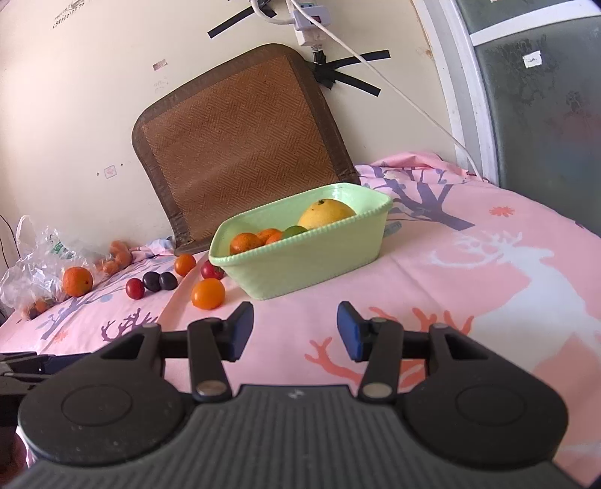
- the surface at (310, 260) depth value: 23.1 cm.
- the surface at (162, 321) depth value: 24.6 cm.
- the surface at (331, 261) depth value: 23.8 cm.
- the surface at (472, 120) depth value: 44.4 cm.
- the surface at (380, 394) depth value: 5.5 cm.
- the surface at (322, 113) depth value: 47.8 cm.
